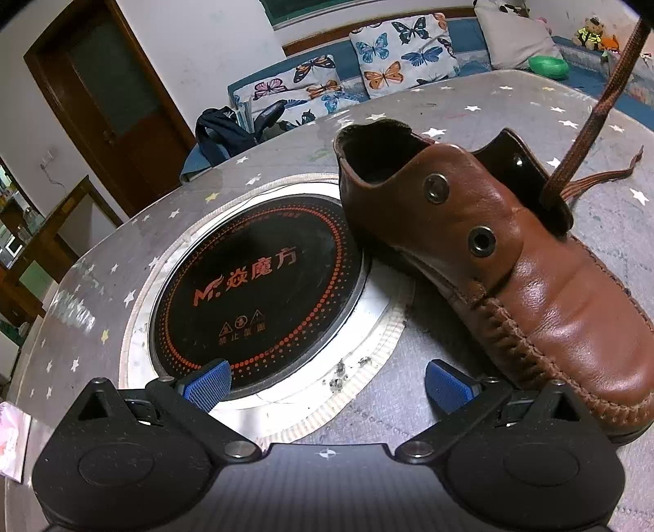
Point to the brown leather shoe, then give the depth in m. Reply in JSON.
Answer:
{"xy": [531, 295], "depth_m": 0.102}

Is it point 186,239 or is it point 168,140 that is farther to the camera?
point 168,140

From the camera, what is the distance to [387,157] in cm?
20.2

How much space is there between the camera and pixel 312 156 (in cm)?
37.3

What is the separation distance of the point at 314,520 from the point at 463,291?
107 millimetres

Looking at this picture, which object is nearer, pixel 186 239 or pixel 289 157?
pixel 186 239

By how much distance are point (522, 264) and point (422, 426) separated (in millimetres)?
91

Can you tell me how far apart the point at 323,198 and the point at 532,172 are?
0.22 meters

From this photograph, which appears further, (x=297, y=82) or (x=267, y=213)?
(x=297, y=82)

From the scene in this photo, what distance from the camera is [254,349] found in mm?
212

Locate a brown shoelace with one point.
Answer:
[593, 119]

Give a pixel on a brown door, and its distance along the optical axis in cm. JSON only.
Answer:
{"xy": [102, 102], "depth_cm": 149.8}

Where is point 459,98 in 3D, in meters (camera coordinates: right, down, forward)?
(0.204, -0.297, 0.375)

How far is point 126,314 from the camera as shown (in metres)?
0.30

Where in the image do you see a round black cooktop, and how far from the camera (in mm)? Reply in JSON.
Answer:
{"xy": [258, 282], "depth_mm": 256}

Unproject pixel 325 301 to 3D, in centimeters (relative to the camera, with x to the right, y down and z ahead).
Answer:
(-0.3, 1.0, 21.7)

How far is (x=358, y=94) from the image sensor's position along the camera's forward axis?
149.4 centimetres

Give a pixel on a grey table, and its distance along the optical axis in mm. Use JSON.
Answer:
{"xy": [470, 119], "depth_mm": 318}

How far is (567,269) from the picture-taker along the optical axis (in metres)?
0.10

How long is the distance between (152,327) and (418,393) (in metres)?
0.26

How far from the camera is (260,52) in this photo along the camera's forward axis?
1409mm

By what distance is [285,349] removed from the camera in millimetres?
202
